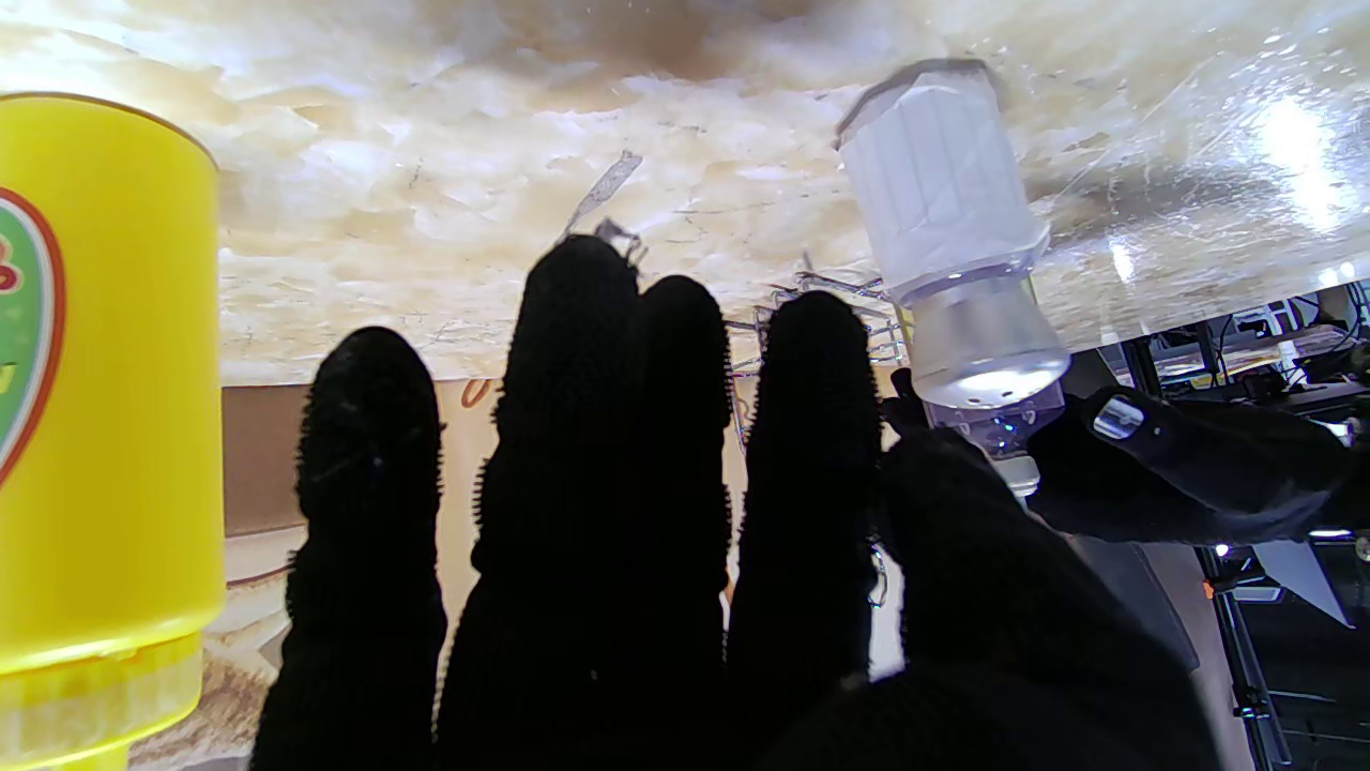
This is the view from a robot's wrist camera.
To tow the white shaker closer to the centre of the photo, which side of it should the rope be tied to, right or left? left
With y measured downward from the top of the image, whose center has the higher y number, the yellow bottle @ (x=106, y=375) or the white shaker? the yellow bottle
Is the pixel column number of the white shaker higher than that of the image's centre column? yes
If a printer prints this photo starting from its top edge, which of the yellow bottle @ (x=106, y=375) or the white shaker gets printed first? the white shaker
